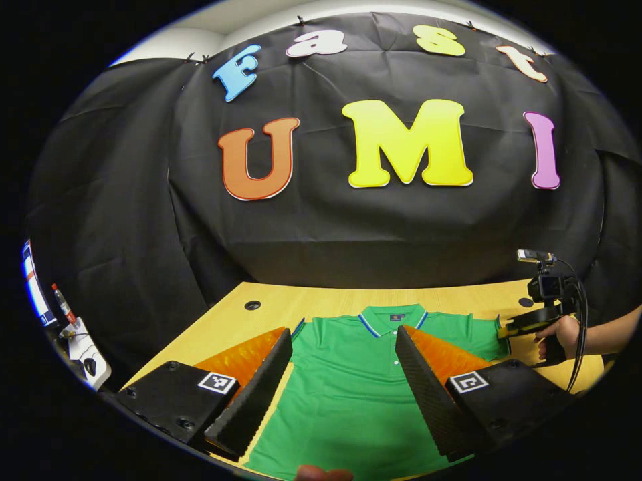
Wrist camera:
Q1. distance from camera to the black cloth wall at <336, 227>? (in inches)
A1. 23.8 in

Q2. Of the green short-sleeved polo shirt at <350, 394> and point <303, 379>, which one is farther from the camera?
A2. Point <303, 379>

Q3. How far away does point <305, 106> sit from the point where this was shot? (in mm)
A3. 529 mm

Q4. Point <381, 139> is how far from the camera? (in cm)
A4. 49.4 cm

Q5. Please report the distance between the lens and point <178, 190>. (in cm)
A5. 66.4 cm

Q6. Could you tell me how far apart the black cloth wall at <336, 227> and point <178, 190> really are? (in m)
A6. 0.621 m

